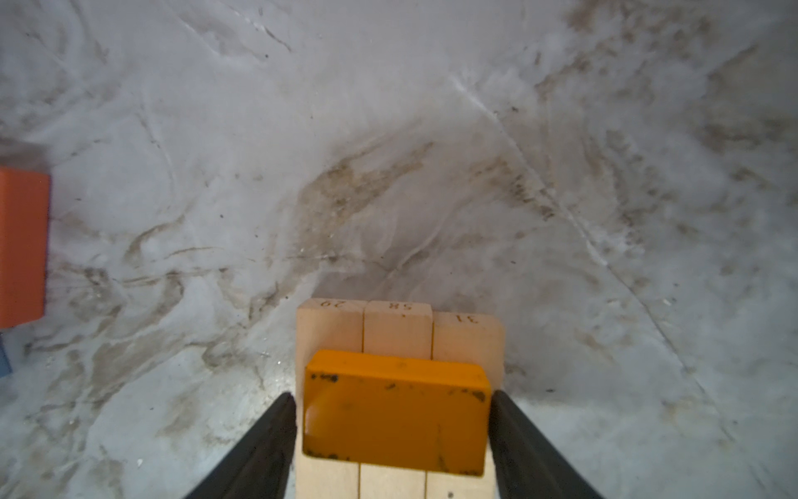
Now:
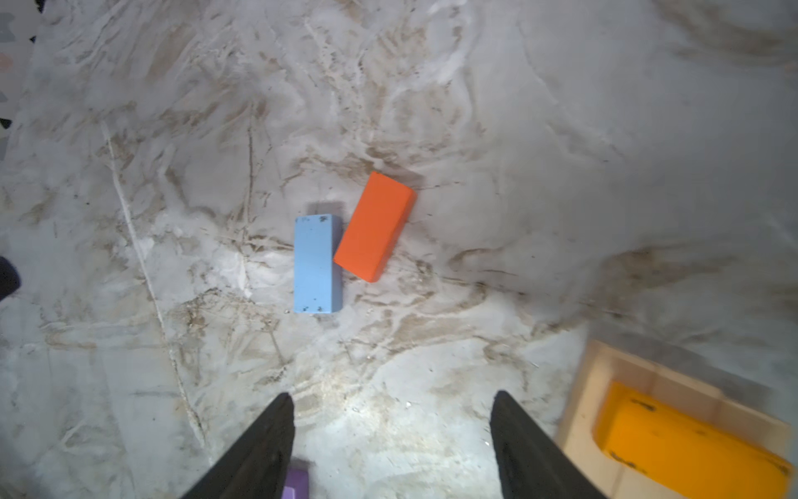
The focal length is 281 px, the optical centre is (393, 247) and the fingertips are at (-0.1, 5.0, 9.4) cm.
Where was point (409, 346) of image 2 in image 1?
[115, 388]
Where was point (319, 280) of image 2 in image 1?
out of view
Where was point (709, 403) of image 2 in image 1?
[424, 330]
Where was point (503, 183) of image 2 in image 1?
[156, 124]
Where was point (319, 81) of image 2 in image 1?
out of view
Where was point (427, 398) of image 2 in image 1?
[159, 444]
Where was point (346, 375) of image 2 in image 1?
[52, 456]
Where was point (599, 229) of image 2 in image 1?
[285, 153]
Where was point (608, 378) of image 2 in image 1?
[311, 350]
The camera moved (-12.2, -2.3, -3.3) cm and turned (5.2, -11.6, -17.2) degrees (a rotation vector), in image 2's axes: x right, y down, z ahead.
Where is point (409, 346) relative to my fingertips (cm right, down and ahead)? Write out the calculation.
Match in image 1: (115, 388)
Lens distortion: small
With the camera's turn undone = (115, 388) rotated by (-5.2, 11.6, 17.2) degrees = (176, 324)
Shift in x = 176 − 409 = -233 px
Pixels from centre = 176 − 393 = -217 px
Depth = (focal length × move right − pixels from centre × move ahead) ÷ shift = (281 × (-12.2) − (-217) × (-3.3)) ÷ (-233) = (-3428.2 − 716.1) ÷ (-233) = -4144.3 ÷ (-233) = 17.8 cm
Right of the camera ≈ 1.0 cm
Down from the camera ≈ 5.9 cm
Offset = (right, down, depth) − fingertips = (1.0, 5.9, 17.8) − (-0.1, 5.0, 9.4) = (1.1, 0.9, 8.4) cm
Is that point where the fingertips would close? no
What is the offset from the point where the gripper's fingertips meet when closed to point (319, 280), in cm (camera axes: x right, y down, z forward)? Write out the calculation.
Match in image 1: out of view, so can't triangulate
Depth by eye ≈ 18.2 cm
Right of the camera = (x − centre x) × depth ÷ focal length = (319 − 393) × 18.2 ÷ 281 = -4.8 cm
Down from the camera = (y − centre y) × depth ÷ focal length = (280 − 247) × 18.2 ÷ 281 = 2.1 cm
Offset = (right, down, depth) − fingertips = (-4.8, 2.1, 18.2) − (-0.1, 5.0, 9.4) = (-4.7, -2.9, 8.8) cm
Is that point where the fingertips would close? no
